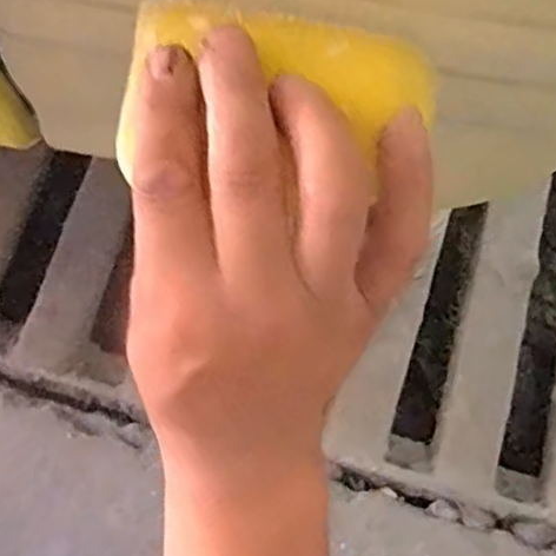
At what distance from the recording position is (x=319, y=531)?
0.265m

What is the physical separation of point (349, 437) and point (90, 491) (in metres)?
0.291

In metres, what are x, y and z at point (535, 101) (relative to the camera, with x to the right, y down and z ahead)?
(0.098, -0.067, 0.296)

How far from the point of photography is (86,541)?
755 mm

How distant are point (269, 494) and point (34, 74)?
214 millimetres

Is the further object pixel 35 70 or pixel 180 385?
pixel 35 70

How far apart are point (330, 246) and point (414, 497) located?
687 mm

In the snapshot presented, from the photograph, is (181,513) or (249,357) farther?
(181,513)

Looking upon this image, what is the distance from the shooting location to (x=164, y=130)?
22.4 cm

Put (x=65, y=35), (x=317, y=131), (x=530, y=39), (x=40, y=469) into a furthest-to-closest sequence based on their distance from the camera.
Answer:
(x=40, y=469) > (x=65, y=35) > (x=530, y=39) > (x=317, y=131)

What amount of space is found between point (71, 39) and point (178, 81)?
0.095 metres

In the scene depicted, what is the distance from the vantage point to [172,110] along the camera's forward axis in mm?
225

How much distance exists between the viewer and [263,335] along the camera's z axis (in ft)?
0.730

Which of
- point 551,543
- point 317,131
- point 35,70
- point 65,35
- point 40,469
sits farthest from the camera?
point 551,543

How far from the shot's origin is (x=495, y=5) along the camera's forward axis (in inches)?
9.66

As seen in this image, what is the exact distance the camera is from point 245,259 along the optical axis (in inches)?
8.50

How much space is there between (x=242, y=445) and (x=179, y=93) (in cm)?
12.0

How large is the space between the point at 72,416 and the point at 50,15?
23.30 inches

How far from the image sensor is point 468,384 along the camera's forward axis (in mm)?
887

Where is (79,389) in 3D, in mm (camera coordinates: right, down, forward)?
(-230, 129, 849)

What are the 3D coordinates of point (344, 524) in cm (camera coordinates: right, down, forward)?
(7.1, 26.6, 80.5)

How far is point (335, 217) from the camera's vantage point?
0.702ft

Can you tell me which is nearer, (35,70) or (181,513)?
(181,513)
